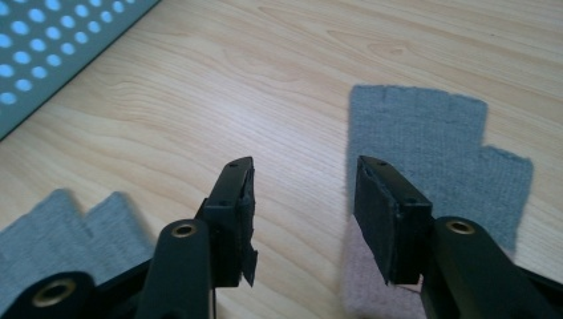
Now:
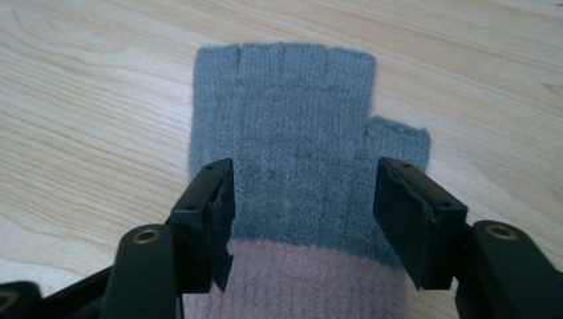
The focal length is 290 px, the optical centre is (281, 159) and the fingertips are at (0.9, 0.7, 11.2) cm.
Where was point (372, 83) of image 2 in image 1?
[485, 121]
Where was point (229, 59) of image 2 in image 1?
[377, 94]
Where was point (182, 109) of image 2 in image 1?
[340, 125]
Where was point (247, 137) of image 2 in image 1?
[393, 147]
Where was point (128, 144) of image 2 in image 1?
[300, 142]
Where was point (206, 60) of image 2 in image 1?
[360, 93]
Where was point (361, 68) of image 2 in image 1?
[477, 110]
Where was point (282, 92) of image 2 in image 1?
[417, 120]
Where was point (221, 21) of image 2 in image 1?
[367, 68]
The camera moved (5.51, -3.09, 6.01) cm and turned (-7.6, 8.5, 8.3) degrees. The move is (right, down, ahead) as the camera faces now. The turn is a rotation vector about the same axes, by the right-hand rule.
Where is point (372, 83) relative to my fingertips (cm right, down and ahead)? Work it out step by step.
Match in image 1: (485, 121)
Lens distortion: small
Without the rotation = (485, 121) rotated by (7.6, -8.5, -8.3) degrees = (422, 61)
Parallax in x = 422 − 372 = 50 px
Pixels from centre = 422 − 281 = 141 px
Depth = (focal length × move right − pixels from centre × move ahead) ÷ parallax = (290 × 5.51 − 141 × 6.01) ÷ 50 = (1597.9 − 847.41) ÷ 50 = 750.49 ÷ 50 = 15.0 cm
Right of the camera = (x − centre x) × depth ÷ focal length = (372 − 281) × 15.0 ÷ 290 = 4.7 cm
Down from the camera = (y − centre y) × depth ÷ focal length = (83 − 159) × 15.0 ÷ 290 = -3.9 cm
Offset = (right, down, depth) − fingertips = (4.7, -3.9, 15.0) − (0.9, 0.7, 11.2) = (3.8, -4.6, 3.8) cm
Between the fingers? no
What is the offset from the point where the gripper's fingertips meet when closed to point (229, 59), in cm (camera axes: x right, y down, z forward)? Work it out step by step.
Match in image 1: (377, 94)
Lens distortion: small
Without the rotation = (377, 94) rotated by (7.6, -8.5, -8.3) degrees = (321, 45)
Parallax in x = 321 − 229 = 92 px
Pixels from centre = 321 − 281 = 40 px
Depth = (focal length × move right − pixels from centre × move ahead) ÷ parallax = (290 × 5.51 − 40 × 6.01) ÷ 92 = (1597.9 − 240.4) ÷ 92 = 1357.5 ÷ 92 = 14.8 cm
Right of the camera = (x − centre x) × depth ÷ focal length = (229 − 281) × 14.8 ÷ 290 = -2.7 cm
Down from the camera = (y − centre y) × depth ÷ focal length = (59 − 159) × 14.8 ÷ 290 = -5.1 cm
Offset = (right, down, depth) − fingertips = (-2.7, -5.1, 14.8) − (0.9, 0.7, 11.2) = (-3.6, -5.8, 3.6) cm
Between the fingers? no
